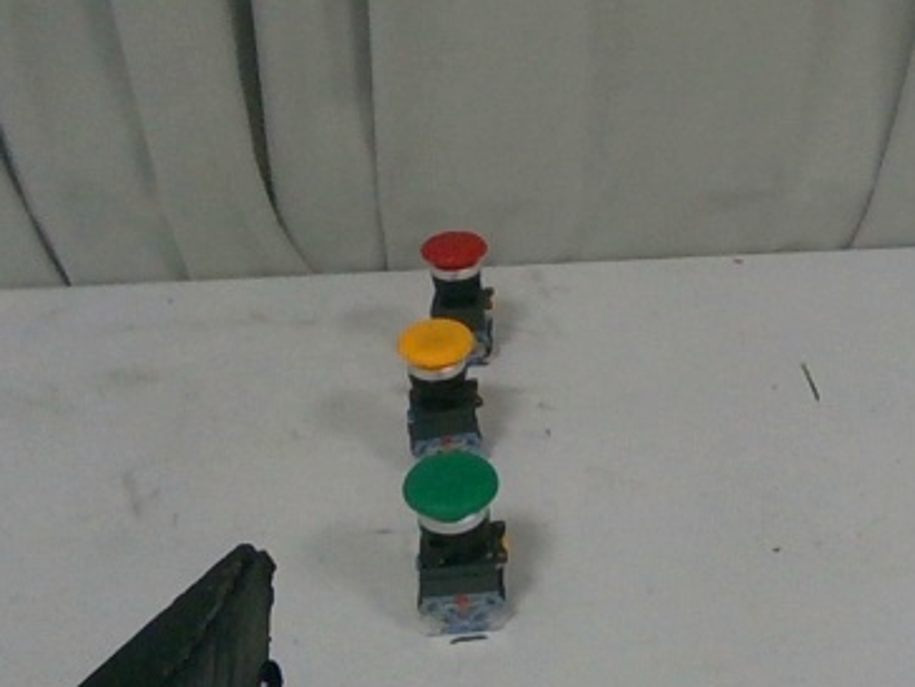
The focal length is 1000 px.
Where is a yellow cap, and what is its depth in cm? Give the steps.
Pixel: (438, 343)
Opposite edges: (398, 344), (473, 344)
Size in pixels = 473 - 398 = 75 px
True size ~ 3.7 cm
Distance from the camera = focal length * true size / size in pixels = 1000 * 3.7 / 75 = 49.3 cm
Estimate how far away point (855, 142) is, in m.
0.664
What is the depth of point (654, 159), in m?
0.664
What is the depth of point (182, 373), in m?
0.610
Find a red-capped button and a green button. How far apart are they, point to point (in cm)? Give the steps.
Red-capped button: pixel (448, 250), depth ~ 57.8 cm
Green button: pixel (448, 486), depth ~ 40.1 cm
Gap across the image ~ 10.9 cm
Depth gap = 57.8 - 40.1 = 17.7 cm
Distance = sqrt(gap across the image**2 + depth gap**2) = sqrt(10.9**2 + 17.7**2) = 20.8 cm
